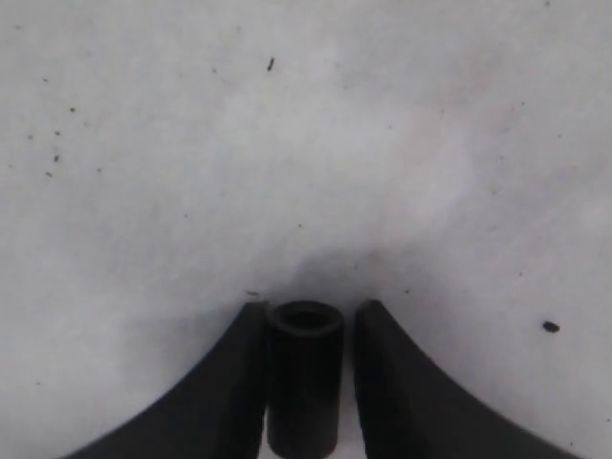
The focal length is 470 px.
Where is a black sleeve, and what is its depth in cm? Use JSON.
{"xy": [303, 379], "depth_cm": 10.5}
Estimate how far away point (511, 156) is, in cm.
11.6
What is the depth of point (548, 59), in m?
0.111
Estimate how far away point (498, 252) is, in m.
0.123
